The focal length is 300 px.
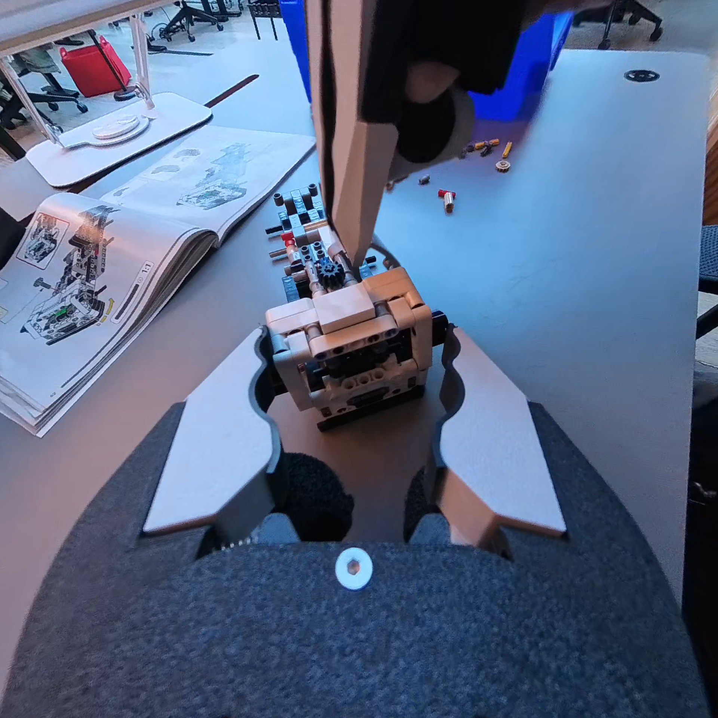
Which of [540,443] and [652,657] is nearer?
[652,657]

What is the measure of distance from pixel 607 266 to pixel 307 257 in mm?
210

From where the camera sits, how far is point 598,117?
315 mm

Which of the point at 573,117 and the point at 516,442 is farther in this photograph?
the point at 573,117

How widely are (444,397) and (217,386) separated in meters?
0.078

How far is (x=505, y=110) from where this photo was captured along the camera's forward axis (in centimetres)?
32.2

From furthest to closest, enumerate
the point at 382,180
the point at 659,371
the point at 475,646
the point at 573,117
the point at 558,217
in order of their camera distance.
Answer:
1. the point at 573,117
2. the point at 558,217
3. the point at 659,371
4. the point at 382,180
5. the point at 475,646

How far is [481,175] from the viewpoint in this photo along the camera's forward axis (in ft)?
0.932

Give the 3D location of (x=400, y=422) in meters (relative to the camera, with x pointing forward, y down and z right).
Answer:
(0.172, 0.036, 0.024)

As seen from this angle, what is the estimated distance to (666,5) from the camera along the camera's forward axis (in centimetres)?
246.2

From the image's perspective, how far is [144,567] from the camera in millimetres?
53

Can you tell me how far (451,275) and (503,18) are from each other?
143 mm

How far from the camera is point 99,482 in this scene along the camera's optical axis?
0.172 meters

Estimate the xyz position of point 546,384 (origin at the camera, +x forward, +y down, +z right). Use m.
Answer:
(0.175, 0.015, 0.108)

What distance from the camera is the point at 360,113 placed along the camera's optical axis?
0.315ft

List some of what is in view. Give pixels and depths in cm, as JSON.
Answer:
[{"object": "lego model", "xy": [349, 341], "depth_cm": 12.7}]

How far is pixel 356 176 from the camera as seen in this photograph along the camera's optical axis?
114 millimetres

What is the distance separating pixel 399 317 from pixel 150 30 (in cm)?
584.8
